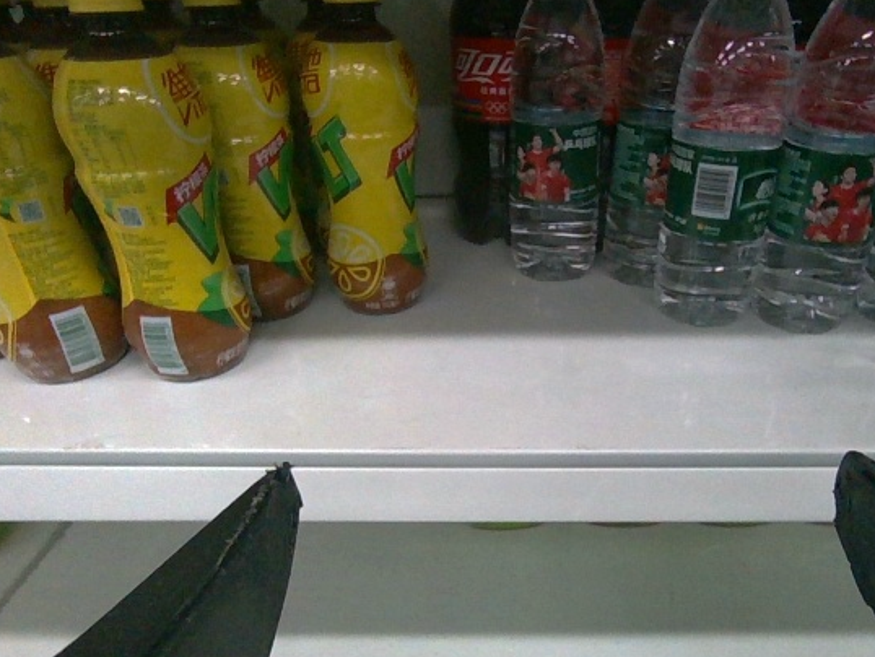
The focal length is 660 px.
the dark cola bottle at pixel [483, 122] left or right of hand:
Left.
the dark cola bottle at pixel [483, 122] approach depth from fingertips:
0.427 m.
